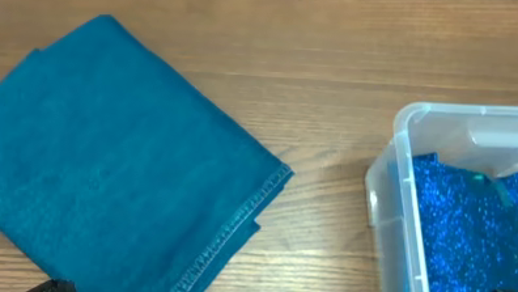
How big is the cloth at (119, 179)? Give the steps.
Actual size ≈ 28.0 cm
Endpoints: (2, 80), (223, 268)
Size in the image = √((223 - 2)² + (268 - 80)²) = 290 px
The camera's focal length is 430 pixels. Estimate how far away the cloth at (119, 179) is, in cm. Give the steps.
Distance = focal length · actual size / size in the image = 430 · 28.0 / 290 = 41.5 cm
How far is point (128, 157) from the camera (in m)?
0.41
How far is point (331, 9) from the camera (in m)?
0.58
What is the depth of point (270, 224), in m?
0.47
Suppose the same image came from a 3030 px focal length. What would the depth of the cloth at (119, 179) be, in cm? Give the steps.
Distance = focal length · actual size / size in the image = 3030 · 28.0 / 290 = 292.6 cm
